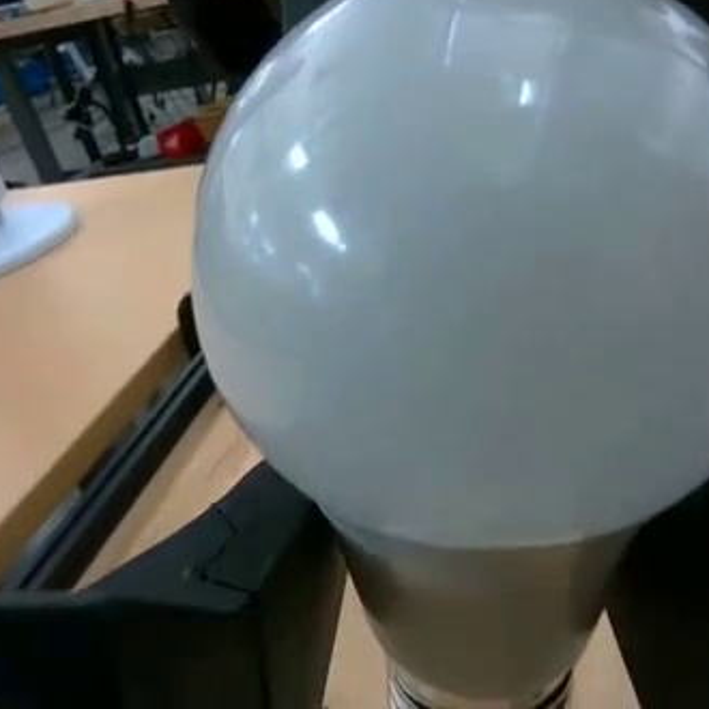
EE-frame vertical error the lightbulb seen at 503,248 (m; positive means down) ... -0.044
